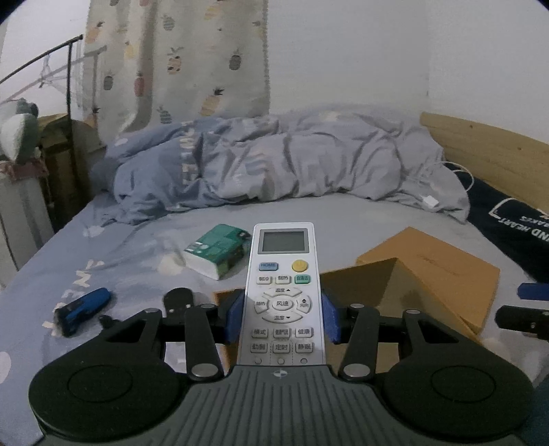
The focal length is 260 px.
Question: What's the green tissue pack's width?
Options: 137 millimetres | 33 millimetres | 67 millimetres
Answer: 137 millimetres

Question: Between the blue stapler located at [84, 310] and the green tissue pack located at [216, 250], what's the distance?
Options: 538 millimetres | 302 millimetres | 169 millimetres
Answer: 302 millimetres

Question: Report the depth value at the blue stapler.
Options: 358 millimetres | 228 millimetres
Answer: 358 millimetres

